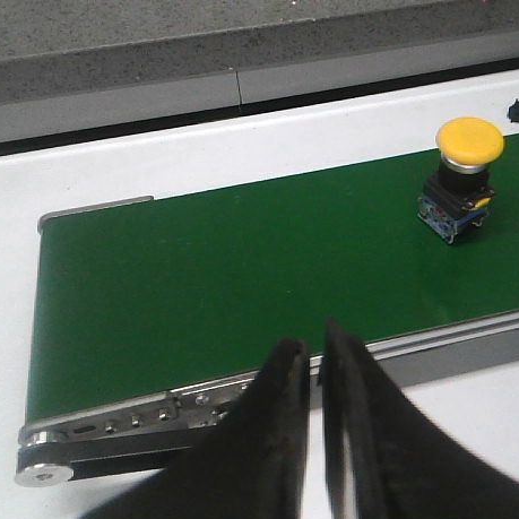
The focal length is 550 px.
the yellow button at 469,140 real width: 0.04 meters.
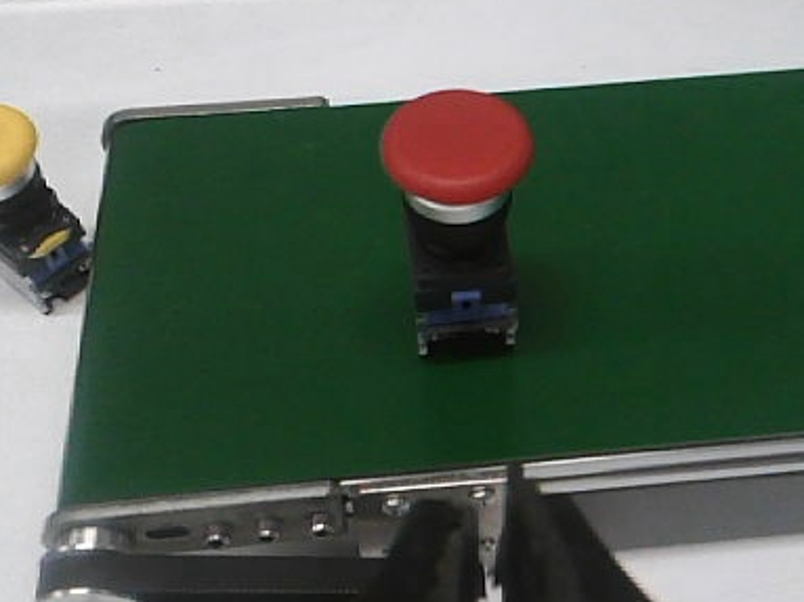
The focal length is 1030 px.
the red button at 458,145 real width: 0.04 meters.
